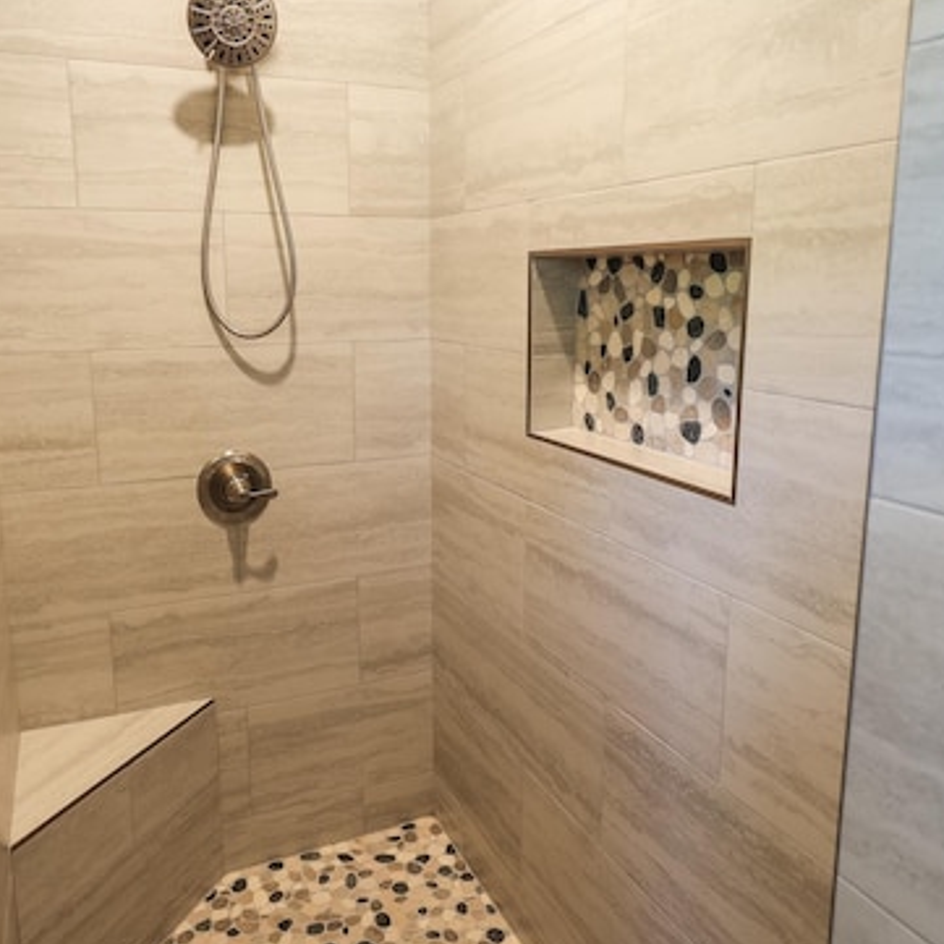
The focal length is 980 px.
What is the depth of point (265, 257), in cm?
208.8
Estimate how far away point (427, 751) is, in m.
2.451
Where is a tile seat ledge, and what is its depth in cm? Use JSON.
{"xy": [84, 759], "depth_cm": 197.4}
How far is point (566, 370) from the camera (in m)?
1.876
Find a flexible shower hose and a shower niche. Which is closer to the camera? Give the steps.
Flexible shower hose: pixel (281, 215), depth ≈ 208.7 cm
Shower niche: pixel (641, 356), depth ≈ 170.7 cm
Comparison: 170.7 < 208.7
Closer: shower niche
